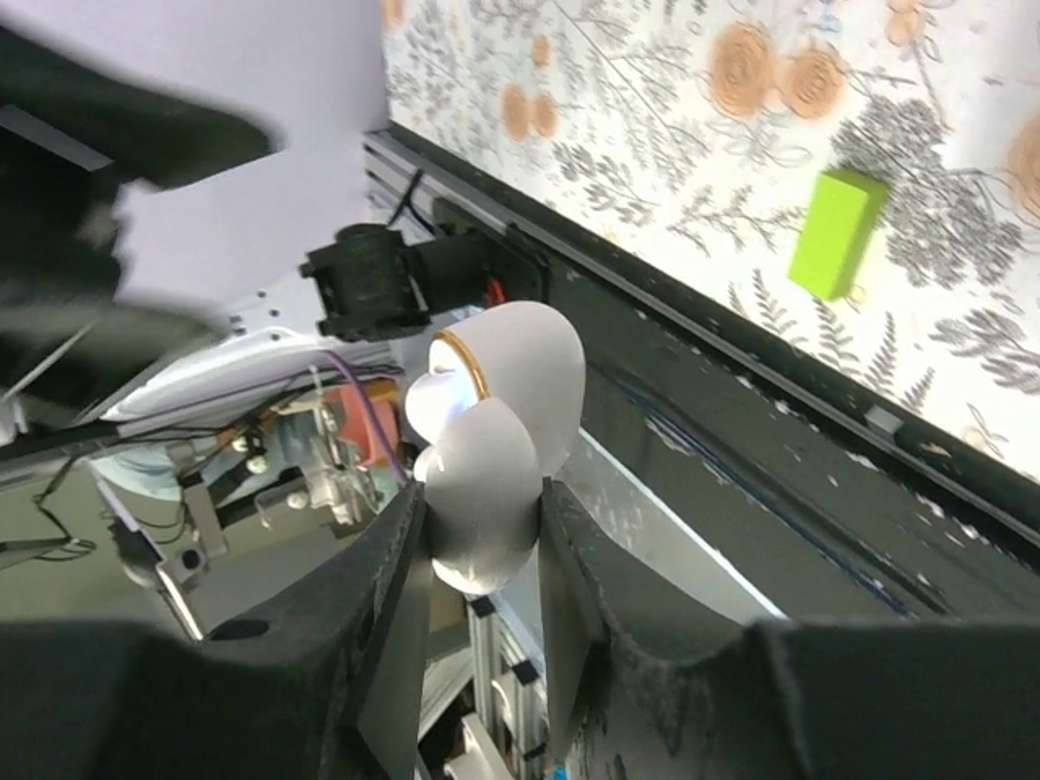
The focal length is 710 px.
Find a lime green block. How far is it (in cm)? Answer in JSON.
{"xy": [849, 194], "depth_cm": 27.7}
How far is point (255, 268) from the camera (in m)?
0.841
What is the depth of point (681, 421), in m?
0.433
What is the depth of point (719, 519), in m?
0.423
